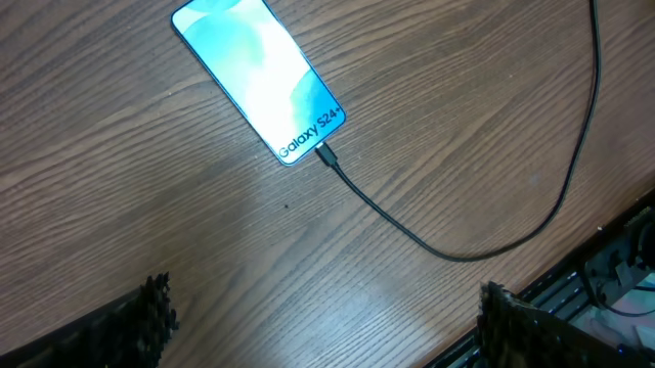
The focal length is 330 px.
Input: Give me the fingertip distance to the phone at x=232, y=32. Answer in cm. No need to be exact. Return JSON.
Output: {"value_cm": 26}
